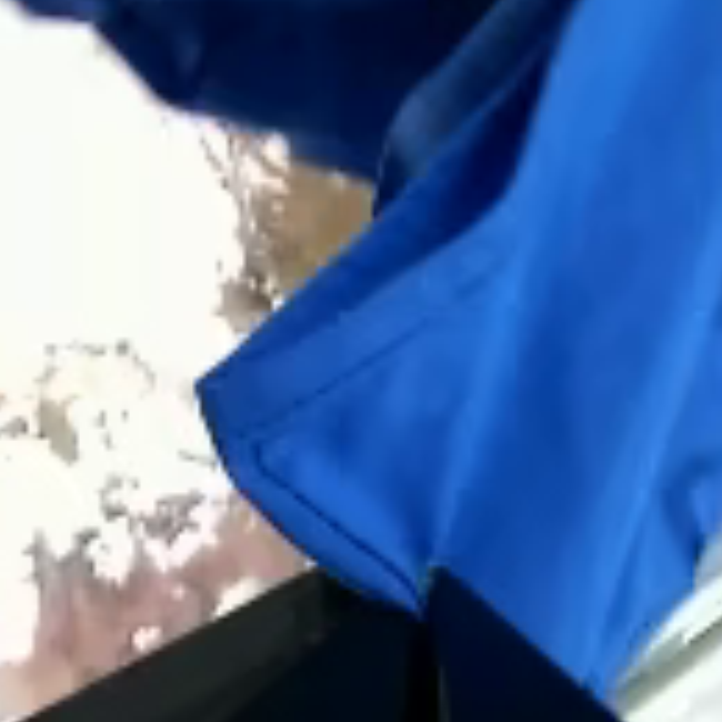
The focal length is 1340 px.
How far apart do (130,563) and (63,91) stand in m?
0.133

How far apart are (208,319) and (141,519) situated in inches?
2.46

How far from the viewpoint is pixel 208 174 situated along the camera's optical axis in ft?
1.313

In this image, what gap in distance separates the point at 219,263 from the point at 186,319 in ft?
0.067

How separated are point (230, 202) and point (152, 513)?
96 mm

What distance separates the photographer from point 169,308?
390mm

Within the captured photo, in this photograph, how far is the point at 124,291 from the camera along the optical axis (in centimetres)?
38.3

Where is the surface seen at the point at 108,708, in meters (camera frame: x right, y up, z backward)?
(-0.070, -0.097, -0.369)

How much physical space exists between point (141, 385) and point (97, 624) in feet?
0.224

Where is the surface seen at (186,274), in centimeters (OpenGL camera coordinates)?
(-5.1, 2.5, -39.4)

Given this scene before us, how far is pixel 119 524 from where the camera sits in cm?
37.5

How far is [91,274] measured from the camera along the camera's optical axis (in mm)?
377

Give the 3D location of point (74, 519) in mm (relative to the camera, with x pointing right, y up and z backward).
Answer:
(-79, -44, -367)

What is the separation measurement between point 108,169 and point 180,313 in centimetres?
4.6

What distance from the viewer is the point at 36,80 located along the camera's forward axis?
37.2 cm

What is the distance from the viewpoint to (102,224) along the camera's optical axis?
1.250ft

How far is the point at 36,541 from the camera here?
360mm

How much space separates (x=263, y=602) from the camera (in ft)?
1.312
